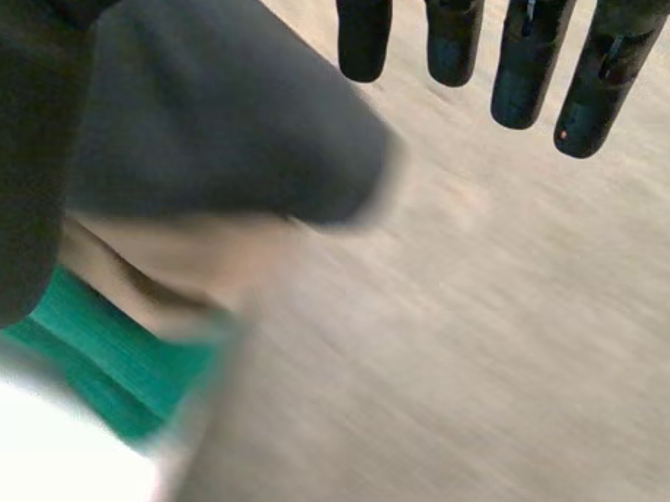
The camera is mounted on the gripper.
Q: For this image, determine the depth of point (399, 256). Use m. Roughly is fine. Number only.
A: 0.71
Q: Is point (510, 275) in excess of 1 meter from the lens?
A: No
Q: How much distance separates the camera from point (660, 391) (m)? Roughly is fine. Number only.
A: 0.75
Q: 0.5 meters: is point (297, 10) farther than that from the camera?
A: Yes
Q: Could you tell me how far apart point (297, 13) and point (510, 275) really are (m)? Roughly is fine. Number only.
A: 0.40
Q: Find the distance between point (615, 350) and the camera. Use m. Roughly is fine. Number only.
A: 0.74
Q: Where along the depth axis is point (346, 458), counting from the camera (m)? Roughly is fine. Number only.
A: 0.80
